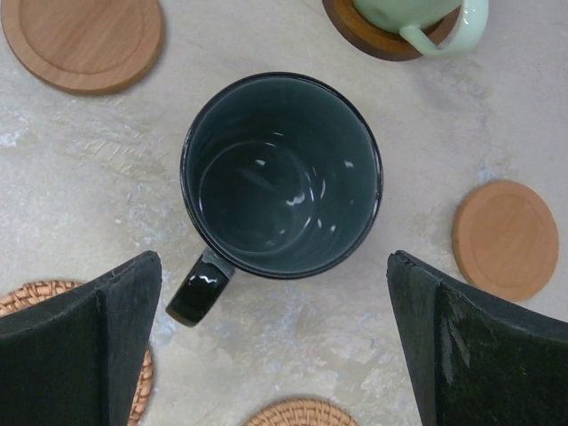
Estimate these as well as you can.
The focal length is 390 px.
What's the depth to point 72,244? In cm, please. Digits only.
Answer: 22.1
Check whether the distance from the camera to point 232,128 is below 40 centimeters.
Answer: yep
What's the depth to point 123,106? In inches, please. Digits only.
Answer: 9.3
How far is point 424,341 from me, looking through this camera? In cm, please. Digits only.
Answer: 11.3
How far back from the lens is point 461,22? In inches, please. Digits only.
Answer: 8.0
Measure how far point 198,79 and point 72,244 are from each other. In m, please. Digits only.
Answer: 0.128
